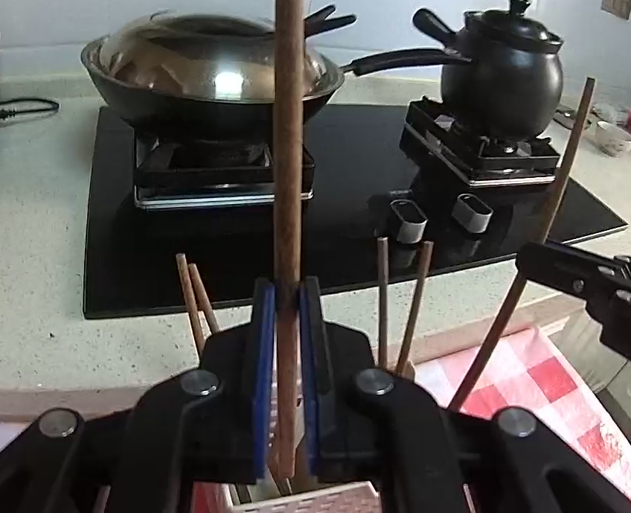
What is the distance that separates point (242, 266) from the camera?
453 millimetres

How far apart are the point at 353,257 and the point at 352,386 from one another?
16.19 inches

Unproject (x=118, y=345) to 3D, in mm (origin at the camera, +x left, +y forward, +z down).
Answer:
(161, 353, 79)

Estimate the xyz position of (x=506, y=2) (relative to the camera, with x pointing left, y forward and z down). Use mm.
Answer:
(-464, 893, -574)

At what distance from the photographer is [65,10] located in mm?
610

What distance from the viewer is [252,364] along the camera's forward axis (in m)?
0.088

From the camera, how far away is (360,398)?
0.080 meters

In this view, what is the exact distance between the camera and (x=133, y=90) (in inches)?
14.97

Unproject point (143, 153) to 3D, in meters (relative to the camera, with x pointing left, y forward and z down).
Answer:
(0.192, 0.480, -0.111)

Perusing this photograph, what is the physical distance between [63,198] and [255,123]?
252 millimetres

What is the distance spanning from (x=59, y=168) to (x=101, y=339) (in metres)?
0.298

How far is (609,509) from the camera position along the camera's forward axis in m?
0.051

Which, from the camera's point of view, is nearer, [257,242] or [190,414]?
[190,414]

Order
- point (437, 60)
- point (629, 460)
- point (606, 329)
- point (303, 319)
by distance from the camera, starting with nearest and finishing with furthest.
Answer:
point (303, 319)
point (606, 329)
point (629, 460)
point (437, 60)

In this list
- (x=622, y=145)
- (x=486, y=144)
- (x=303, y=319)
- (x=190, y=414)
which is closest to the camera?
(x=190, y=414)

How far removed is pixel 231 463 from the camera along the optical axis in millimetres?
69

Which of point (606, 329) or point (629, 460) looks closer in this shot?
point (606, 329)

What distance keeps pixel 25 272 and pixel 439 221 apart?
482 mm

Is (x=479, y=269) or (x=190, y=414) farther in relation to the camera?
(x=479, y=269)

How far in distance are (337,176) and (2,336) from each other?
45.7 cm

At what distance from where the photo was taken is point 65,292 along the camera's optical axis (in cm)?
38.0

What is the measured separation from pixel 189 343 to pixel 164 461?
0.324m

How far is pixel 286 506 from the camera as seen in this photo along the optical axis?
25.0 cm
